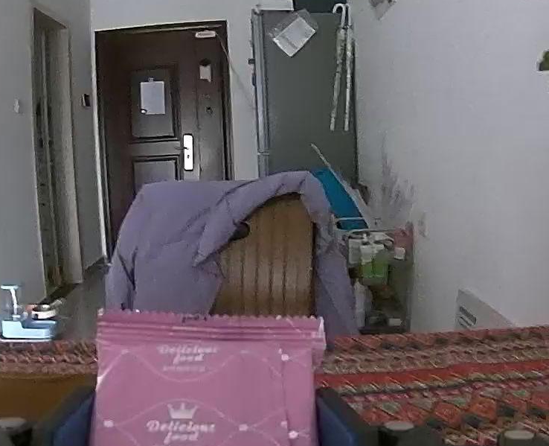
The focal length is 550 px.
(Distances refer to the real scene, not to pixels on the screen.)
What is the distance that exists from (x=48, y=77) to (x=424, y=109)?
9.901 ft

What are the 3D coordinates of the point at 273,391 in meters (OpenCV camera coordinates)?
(0.000, 0.040, 0.127)

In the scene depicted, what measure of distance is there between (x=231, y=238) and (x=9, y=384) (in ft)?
2.774

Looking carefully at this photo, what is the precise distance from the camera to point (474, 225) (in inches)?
57.88

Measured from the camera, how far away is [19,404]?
0.416 m

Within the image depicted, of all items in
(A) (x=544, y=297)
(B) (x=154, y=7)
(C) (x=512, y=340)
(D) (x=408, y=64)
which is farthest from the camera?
(B) (x=154, y=7)

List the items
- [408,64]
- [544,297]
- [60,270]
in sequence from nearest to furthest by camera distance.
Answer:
[544,297]
[408,64]
[60,270]

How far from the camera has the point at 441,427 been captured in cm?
45.2

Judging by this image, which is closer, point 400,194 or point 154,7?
point 400,194

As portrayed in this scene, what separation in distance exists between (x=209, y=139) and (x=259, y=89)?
177.8 centimetres

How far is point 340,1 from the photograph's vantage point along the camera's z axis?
10.025 ft

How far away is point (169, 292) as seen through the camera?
121.6 centimetres

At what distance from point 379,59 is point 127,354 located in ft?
8.198

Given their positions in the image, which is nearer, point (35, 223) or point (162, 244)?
point (162, 244)

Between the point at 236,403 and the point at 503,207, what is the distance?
51.34 inches

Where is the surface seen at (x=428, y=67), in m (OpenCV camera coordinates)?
(0.529, -0.527, 1.777)

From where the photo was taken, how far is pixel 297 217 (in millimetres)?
1239

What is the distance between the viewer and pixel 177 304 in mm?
1214

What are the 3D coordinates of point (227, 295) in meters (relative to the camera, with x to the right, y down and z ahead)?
(-0.106, 0.164, 1.236)

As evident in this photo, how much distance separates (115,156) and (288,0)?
7.743 ft

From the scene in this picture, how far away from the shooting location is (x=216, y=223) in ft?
4.050

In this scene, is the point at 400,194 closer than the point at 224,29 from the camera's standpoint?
Yes

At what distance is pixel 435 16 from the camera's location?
165.0 centimetres
